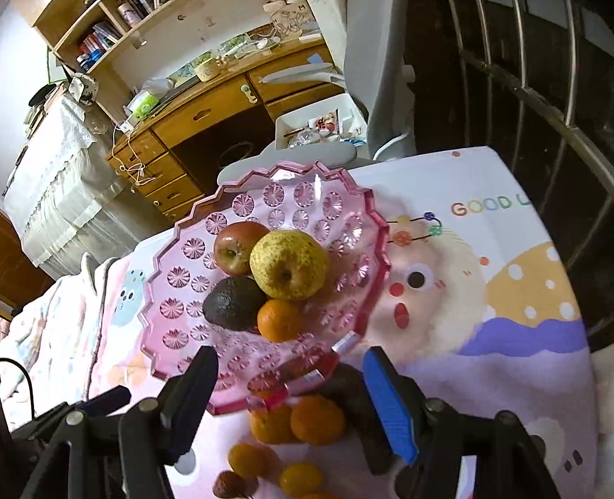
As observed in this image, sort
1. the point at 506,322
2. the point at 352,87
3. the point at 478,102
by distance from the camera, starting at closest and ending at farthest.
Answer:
the point at 506,322 < the point at 478,102 < the point at 352,87

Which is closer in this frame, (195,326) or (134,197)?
(195,326)

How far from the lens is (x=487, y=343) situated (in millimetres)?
191

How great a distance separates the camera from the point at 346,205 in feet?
0.87

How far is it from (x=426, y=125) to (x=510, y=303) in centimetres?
65.0

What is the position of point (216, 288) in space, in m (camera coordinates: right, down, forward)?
(-0.090, 0.039, 0.259)

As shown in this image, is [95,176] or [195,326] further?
[95,176]

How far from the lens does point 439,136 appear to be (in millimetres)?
703

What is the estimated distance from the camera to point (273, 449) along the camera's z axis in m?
0.20

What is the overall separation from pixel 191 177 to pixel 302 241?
121.2cm

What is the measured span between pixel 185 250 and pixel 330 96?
2.895 feet

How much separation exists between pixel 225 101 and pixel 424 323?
1063 mm

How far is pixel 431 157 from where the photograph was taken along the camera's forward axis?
338 millimetres

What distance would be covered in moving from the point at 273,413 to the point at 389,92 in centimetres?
46.5

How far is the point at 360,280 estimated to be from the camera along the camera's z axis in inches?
8.52

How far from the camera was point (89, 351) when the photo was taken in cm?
56.1

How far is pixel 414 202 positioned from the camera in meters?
0.30

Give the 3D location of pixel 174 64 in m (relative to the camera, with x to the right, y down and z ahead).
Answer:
(-0.734, -1.107, 1.168)

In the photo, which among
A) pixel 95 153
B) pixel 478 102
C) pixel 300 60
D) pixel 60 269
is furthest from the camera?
pixel 60 269

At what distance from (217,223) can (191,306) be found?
0.372ft

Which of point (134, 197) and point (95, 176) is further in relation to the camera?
point (134, 197)

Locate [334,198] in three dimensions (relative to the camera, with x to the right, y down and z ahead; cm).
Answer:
(2.9, -5.4, 27.9)

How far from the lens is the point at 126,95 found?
3.884 ft
